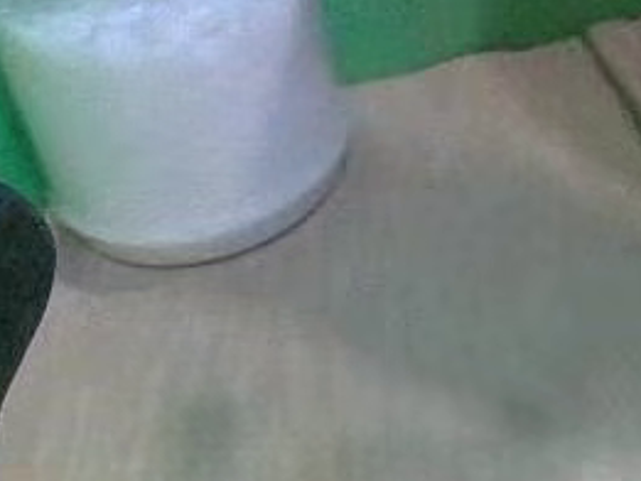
Query: Which is the far one, the black-lidded jar @ x=146, y=3 or pixel x=23, y=310?
Result: The black-lidded jar @ x=146, y=3.
Query: What's the camera's distance to pixel x=610, y=18? Measure in cm.
Result: 40.0 centimeters.
Query: What distance separates pixel x=288, y=258 from the camera? Measure in cm.
Result: 33.3 centimeters.
Query: I need to know which is nearer the camera, pixel x=566, y=236 or pixel x=448, y=11.
Result: Pixel x=566, y=236.
Query: what depth is pixel x=200, y=386 at
Measure in cm.
Result: 29.4 centimeters.
